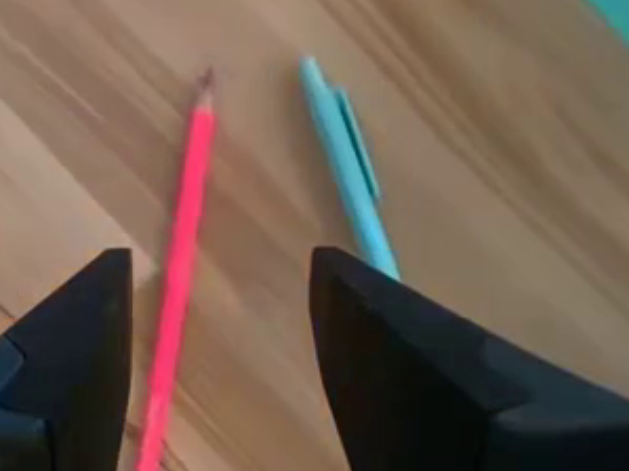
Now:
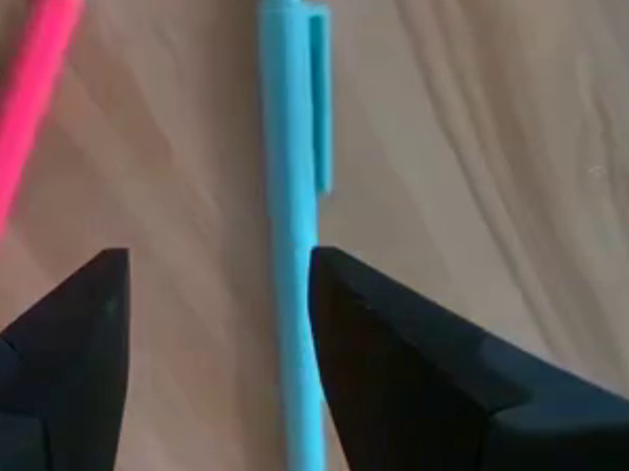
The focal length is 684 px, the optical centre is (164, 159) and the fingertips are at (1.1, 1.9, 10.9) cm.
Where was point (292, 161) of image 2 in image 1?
[349, 183]
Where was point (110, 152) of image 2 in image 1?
[247, 198]
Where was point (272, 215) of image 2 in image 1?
[350, 223]
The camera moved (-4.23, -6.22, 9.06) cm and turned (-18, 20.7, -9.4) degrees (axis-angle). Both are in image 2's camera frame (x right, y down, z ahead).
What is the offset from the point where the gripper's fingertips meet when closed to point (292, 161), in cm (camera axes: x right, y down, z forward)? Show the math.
Match in image 1: (349, 183)
Lens distortion: small
With the camera's turn undone = (349, 183) rotated by (18, -20.7, 9.4) degrees = (110, -26)
Parallax in y = -26 - 161 = -187 px
Pixels from centre = -26 - 159 = -185 px
Depth = (focal length * move down - pixels from centre * move ahead) / parallax = (684 * (-6.22) - (-185) * 9.06) / (-187) = (-4254.48 - (-1676.1)) / (-187) = -2578.38 / (-187) = 13.8 cm
Right of the camera = (x - centre x) * depth / focal length = (292 - 164) * 13.8 / 684 = 2.6 cm
Down from the camera = (y - centre y) * depth / focal length = (161 - 159) * 13.8 / 684 = 0.0 cm
From the fingertips = (right, down, depth) - fingertips = (2.6, 0.0, 13.8) - (1.1, 1.9, 10.9) = (1.5, -1.9, 2.9) cm
Between the fingers? no
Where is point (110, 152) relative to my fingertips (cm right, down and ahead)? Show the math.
Match in image 1: (247, 198)
Lens distortion: small
With the camera's turn undone = (247, 198) rotated by (18, -20.7, 9.4) degrees = (5, -31)
Parallax in y = -31 - 152 = -183 px
Pixels from centre = -31 - 159 = -190 px
Depth = (focal length * move down - pixels from centre * move ahead) / parallax = (684 * (-6.22) - (-190) * 9.06) / (-183) = (-4254.48 - (-1721.4)) / (-183) = -2533.08 / (-183) = 13.8 cm
Right of the camera = (x - centre x) * depth / focal length = (110 - 164) * 13.8 / 684 = -1.1 cm
Down from the camera = (y - centre y) * depth / focal length = (152 - 159) * 13.8 / 684 = -0.1 cm
From the fingertips = (right, down, depth) - fingertips = (-1.1, -0.1, 13.8) - (1.1, 1.9, 10.9) = (-2.2, -2.0, 2.9) cm
Between the fingers? no
